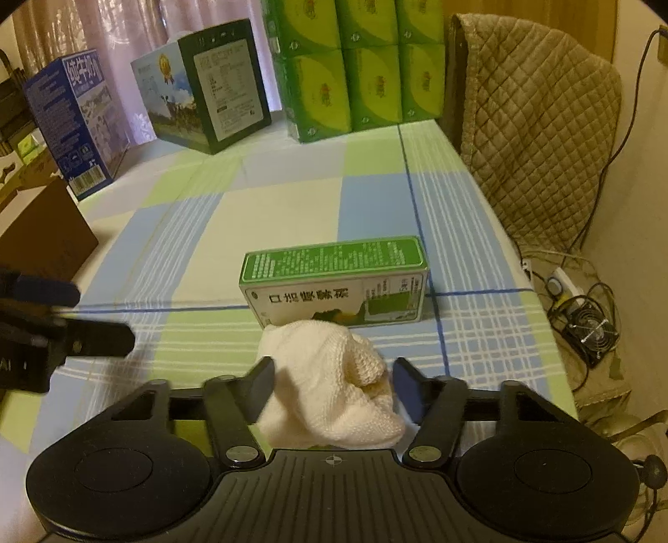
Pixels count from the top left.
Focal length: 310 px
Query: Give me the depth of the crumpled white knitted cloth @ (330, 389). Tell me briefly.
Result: About 0.128 m from the camera.
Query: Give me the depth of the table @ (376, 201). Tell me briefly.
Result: About 0.311 m from the camera.
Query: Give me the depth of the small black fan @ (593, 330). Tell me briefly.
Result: About 0.469 m from the camera.
